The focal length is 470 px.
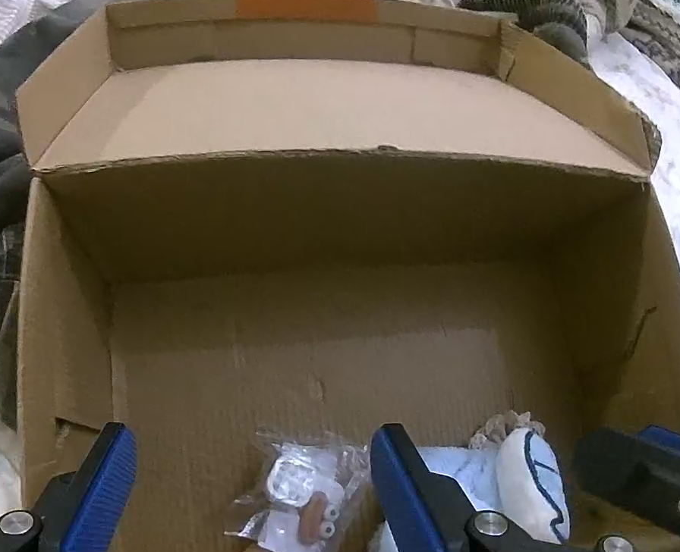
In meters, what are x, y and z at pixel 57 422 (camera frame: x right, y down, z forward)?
(-0.092, 0.049, 0.129)

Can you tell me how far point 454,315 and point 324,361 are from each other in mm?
81

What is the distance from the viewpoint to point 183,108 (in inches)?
7.38

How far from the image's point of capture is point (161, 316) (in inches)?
8.88

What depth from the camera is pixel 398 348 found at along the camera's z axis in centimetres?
24.8

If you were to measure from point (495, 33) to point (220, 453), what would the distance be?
345mm

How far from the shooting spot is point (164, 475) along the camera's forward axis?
196mm

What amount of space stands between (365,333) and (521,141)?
0.413 feet

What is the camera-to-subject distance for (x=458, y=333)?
259mm

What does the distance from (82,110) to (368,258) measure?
0.545 feet

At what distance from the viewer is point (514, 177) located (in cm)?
18.7

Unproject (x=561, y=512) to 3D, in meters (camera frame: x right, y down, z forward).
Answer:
(0.098, 0.095, 0.163)

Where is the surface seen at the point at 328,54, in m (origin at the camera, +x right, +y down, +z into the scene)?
(-0.002, -0.154, 0.302)

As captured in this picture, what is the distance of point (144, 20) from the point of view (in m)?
0.253

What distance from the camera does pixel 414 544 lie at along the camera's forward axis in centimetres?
8.1

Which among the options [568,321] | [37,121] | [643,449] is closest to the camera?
[643,449]

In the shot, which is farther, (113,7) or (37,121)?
(113,7)

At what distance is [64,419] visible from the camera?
135mm

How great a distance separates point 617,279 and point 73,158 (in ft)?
0.886

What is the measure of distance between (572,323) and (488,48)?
8.29 inches

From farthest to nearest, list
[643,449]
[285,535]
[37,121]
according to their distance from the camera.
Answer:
1. [285,535]
2. [37,121]
3. [643,449]

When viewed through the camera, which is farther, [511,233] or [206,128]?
[511,233]
